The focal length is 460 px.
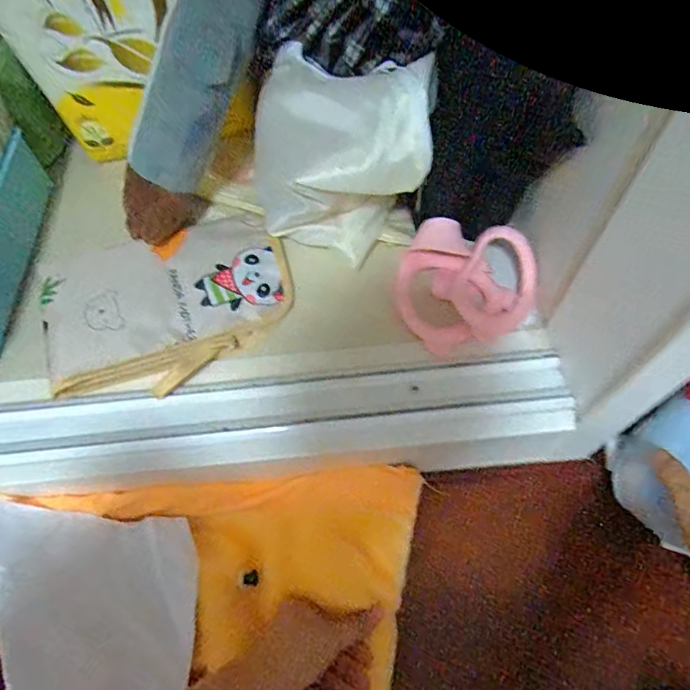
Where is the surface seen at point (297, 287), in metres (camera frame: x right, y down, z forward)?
(-0.050, -0.060, 0.486)

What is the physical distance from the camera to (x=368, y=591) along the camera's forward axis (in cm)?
39.9

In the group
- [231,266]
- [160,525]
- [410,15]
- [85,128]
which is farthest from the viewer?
[85,128]

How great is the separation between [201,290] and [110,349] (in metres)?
0.101

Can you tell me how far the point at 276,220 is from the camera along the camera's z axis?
0.497 m

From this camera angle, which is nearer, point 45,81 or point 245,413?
point 245,413

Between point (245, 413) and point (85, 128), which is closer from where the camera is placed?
point (245, 413)

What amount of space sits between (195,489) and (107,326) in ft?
0.579

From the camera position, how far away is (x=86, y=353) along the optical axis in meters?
0.424

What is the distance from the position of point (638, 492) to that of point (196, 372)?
1.373 feet

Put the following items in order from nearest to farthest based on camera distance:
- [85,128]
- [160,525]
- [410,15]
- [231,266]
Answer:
[410,15], [160,525], [231,266], [85,128]

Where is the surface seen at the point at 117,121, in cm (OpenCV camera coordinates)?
(-27.6, -27.1, 56.2)

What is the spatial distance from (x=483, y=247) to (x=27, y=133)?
53.5 centimetres

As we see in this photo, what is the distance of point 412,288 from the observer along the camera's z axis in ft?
1.514

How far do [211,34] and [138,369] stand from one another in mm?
313

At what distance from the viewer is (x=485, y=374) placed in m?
0.428

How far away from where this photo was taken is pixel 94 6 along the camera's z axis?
0.460 m

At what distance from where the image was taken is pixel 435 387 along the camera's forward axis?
42.2cm

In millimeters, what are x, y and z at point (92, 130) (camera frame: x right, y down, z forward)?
(-303, -258, 557)

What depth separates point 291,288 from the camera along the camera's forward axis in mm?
485

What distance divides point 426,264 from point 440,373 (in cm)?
11.1

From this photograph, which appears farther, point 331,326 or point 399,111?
point 331,326

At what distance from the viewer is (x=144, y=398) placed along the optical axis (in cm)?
42.0
